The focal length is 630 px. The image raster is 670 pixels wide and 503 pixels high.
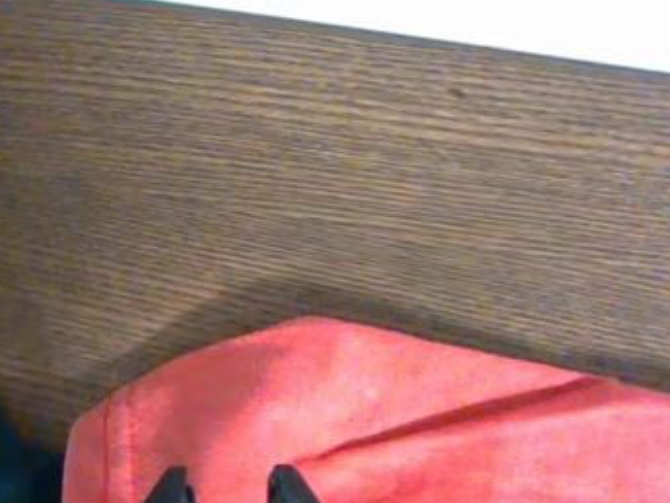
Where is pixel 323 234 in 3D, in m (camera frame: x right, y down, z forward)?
(-0.004, -0.005, 0.170)

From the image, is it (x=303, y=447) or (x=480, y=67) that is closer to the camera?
(x=303, y=447)

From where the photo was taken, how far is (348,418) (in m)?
0.144

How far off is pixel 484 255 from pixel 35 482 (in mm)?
124

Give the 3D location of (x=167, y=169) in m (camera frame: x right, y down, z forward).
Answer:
(-0.046, -0.022, 0.170)

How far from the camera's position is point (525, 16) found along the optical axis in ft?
0.590

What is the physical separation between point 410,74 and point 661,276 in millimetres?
85

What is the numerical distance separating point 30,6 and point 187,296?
0.100 metres

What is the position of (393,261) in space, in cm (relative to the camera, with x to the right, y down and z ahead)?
(1.5, 0.3, 17.1)

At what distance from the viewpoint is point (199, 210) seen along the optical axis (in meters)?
0.168

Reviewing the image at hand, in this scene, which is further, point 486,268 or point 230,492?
point 486,268

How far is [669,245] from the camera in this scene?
0.590 ft

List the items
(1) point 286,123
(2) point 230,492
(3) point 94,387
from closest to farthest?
(2) point 230,492, (3) point 94,387, (1) point 286,123

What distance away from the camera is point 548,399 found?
0.157 meters

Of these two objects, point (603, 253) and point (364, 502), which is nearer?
point (364, 502)

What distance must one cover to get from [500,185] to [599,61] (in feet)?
0.157

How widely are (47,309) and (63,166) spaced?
0.133ft

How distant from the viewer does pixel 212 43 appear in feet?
0.592

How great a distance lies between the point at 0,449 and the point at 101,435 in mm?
26

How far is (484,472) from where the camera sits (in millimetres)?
148

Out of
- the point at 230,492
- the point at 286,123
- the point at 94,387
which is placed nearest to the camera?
the point at 230,492

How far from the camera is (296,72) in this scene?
0.594 ft

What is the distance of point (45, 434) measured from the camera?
5.85 inches
